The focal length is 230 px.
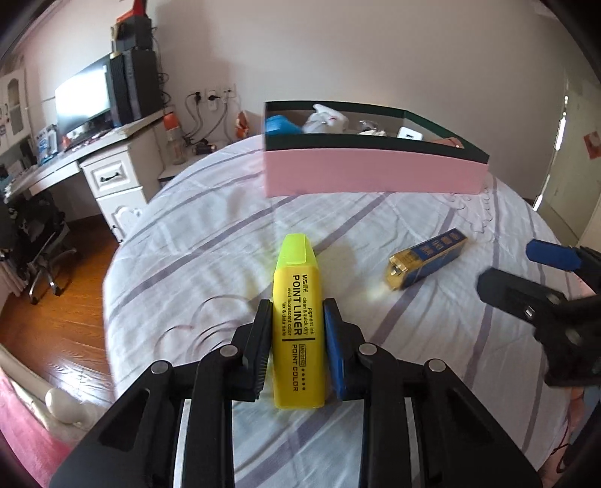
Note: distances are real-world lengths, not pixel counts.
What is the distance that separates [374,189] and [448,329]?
0.498 ft

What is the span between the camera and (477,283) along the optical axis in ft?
0.30

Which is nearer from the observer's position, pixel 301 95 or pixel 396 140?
pixel 396 140

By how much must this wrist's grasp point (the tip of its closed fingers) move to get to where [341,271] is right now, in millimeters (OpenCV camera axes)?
(29, -20, 11)

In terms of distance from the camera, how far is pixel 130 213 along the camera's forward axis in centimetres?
84.8

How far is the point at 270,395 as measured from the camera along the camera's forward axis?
8.7cm

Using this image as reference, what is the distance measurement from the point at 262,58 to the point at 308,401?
1.35 m

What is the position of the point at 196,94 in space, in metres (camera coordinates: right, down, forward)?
(-0.540, -0.838, 0.976)

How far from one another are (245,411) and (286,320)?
48 mm

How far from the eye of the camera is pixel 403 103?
43.74 inches

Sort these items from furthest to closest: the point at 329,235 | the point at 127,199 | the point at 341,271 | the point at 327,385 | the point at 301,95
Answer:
1. the point at 301,95
2. the point at 127,199
3. the point at 329,235
4. the point at 341,271
5. the point at 327,385

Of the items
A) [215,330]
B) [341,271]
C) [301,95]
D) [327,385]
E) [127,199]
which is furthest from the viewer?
[301,95]

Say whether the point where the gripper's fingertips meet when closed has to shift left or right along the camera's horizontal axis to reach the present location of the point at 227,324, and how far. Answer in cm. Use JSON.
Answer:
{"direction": "left", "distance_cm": 3.5}

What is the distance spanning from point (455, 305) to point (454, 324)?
16 mm

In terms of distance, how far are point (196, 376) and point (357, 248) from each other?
0.13 metres

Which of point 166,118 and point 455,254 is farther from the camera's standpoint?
point 166,118

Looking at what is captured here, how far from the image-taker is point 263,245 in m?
0.16

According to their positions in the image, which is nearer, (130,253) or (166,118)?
(130,253)

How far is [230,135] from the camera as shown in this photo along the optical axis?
3.855ft

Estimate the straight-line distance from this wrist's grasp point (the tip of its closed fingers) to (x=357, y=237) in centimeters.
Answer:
7.1

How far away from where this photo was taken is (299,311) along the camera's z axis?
0.11 m

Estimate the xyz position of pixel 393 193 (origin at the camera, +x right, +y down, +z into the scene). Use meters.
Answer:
(0.100, -0.055, 0.217)

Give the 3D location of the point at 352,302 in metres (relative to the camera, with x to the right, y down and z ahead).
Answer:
(0.032, 0.031, 0.125)

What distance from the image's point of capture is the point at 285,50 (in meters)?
0.88

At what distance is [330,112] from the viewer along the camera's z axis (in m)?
0.29

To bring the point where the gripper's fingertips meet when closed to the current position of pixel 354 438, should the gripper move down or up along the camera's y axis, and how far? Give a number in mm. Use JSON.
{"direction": "down", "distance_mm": 46}

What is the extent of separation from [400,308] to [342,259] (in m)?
0.05
